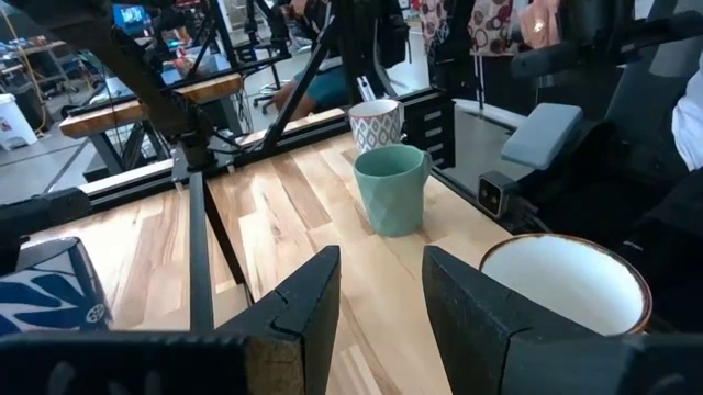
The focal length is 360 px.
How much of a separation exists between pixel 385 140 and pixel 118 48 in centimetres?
40.9

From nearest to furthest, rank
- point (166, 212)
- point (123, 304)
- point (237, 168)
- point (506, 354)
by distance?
point (506, 354)
point (123, 304)
point (166, 212)
point (237, 168)

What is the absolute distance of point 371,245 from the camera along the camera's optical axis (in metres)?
0.467

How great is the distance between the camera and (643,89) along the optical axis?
0.628 m

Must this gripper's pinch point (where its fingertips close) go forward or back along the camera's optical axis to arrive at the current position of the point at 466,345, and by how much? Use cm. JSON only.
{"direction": "back", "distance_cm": 3.4}

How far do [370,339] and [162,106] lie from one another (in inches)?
20.92

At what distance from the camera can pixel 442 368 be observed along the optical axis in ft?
1.014

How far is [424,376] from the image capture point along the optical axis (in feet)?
1.002

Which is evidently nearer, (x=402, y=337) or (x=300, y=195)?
(x=402, y=337)

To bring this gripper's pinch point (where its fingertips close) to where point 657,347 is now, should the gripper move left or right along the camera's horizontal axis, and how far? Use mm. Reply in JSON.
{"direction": "right", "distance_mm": 21}

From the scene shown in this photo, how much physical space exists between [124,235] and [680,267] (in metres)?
0.781

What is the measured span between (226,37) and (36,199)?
1768 mm

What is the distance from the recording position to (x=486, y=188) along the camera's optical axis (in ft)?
1.491

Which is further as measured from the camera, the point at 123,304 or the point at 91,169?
the point at 91,169

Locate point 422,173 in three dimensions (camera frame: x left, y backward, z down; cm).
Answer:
(-8.4, -43.8, -3.3)

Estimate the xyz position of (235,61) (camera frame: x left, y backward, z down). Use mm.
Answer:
(600, -1799, -705)

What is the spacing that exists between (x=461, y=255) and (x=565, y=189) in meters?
0.339

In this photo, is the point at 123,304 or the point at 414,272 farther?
the point at 123,304

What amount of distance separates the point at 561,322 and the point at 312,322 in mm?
44

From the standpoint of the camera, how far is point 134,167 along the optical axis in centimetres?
189.9

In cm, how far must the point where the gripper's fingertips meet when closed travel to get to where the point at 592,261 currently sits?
19.8

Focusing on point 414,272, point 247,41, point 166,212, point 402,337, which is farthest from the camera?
point 247,41

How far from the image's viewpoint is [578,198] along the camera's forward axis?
60.6 centimetres

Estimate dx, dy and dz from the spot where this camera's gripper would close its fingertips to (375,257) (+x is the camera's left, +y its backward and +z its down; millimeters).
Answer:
(-17, -336, 52)

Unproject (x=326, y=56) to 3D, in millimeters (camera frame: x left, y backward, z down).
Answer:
(55, -720, -292)

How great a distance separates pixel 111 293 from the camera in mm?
480

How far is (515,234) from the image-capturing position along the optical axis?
433 mm
